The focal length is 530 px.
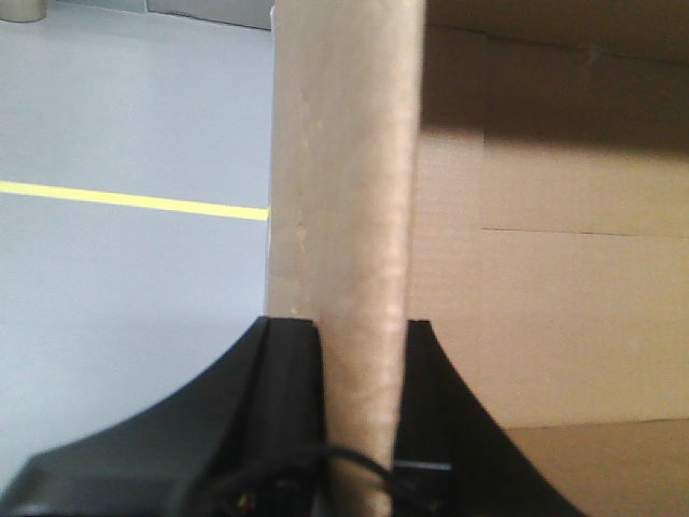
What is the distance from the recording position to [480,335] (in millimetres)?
345

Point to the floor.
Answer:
[130,269]

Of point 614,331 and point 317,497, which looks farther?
point 614,331

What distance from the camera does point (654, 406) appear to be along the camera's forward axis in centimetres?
37.9

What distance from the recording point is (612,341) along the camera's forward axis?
14.52 inches

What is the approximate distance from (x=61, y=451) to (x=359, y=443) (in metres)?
0.039

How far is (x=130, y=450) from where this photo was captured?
64 mm

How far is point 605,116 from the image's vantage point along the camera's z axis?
36.7cm

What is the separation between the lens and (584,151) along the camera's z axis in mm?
359

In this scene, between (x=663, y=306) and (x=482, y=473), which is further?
(x=663, y=306)

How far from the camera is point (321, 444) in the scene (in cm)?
8.0

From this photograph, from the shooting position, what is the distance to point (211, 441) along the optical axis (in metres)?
0.067

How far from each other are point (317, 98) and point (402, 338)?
67mm

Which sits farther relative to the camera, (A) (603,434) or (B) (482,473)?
(A) (603,434)

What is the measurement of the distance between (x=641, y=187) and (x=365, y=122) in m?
0.359

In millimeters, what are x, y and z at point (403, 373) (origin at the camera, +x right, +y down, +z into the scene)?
(12, 23, 87)

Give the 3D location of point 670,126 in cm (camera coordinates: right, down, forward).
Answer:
(24.4, -7.8, 38.8)

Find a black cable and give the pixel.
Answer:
(362, 461)

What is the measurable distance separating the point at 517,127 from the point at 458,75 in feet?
0.165
